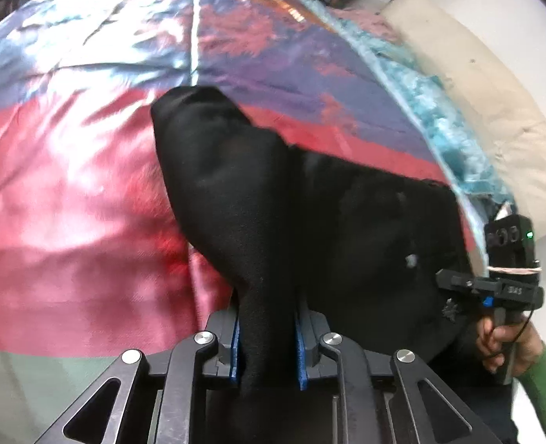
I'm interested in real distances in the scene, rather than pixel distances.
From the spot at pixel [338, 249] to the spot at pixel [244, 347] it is 9.6 cm.
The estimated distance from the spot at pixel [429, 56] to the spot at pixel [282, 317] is 164.9 cm.
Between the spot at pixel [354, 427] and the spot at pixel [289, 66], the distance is 47.8 cm.
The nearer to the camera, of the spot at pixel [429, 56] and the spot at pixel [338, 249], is the spot at pixel [338, 249].
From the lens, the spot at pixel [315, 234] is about 15.7 cm away.
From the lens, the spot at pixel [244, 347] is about 8.5 cm away.
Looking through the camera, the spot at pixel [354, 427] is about 4.0 cm away.
